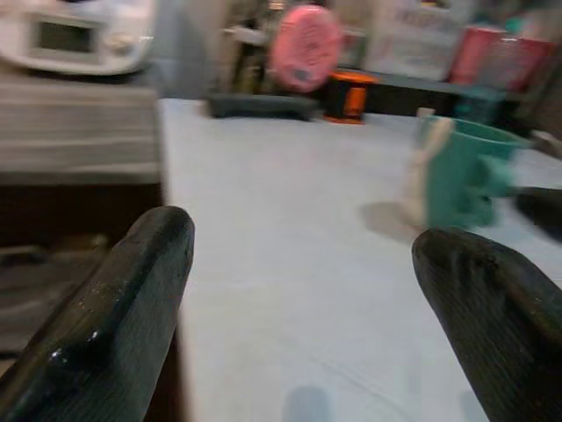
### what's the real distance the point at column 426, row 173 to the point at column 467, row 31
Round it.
70cm

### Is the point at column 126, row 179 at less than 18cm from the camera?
no

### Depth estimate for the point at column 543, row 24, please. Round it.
84cm

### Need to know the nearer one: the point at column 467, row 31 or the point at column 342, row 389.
the point at column 342, row 389

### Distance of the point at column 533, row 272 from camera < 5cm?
no

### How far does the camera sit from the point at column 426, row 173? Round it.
30cm

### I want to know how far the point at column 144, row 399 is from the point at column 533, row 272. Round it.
8cm

